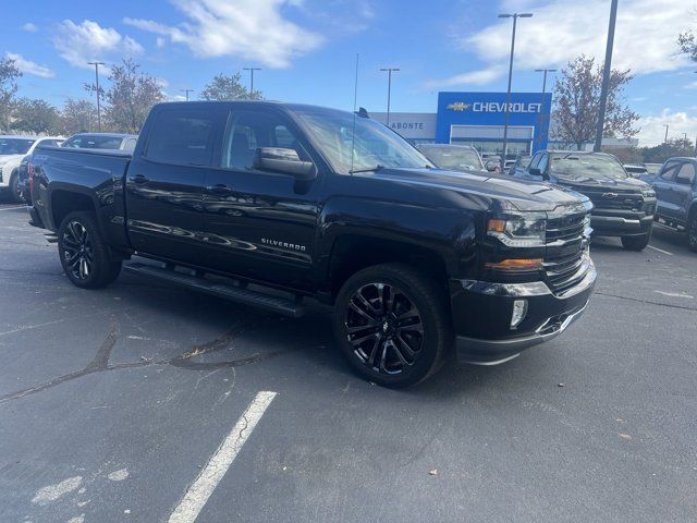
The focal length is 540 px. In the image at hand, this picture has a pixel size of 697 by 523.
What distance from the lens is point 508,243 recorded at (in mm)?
3314

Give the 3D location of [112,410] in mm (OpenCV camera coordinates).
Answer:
(-1505, 949, 3461)

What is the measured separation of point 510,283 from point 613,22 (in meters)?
13.9

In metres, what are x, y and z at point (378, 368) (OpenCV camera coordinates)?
(0.22, 0.77, 3.90)

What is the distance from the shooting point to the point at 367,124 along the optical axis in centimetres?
506

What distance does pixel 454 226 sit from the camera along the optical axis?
340 cm

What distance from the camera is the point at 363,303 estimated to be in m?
3.90

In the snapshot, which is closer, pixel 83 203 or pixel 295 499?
pixel 295 499

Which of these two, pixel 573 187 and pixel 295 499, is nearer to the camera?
pixel 295 499

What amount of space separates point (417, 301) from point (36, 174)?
5.06 m

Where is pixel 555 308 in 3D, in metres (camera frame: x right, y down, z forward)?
(1.36, 0.31, 3.54)

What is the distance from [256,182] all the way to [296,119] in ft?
1.96

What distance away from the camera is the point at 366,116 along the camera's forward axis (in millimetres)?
5570

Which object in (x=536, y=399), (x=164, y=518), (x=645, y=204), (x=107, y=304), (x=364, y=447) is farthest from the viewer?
(x=645, y=204)

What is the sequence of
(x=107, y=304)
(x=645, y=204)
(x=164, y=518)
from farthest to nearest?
1. (x=645, y=204)
2. (x=107, y=304)
3. (x=164, y=518)

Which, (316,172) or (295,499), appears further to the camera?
(316,172)

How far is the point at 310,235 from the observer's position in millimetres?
4070

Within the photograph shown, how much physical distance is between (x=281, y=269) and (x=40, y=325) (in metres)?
2.47

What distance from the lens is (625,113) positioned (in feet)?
103

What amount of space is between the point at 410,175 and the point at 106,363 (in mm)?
2731

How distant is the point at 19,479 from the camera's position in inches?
109

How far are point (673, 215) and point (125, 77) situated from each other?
41.0 metres

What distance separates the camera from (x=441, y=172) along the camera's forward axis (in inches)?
174
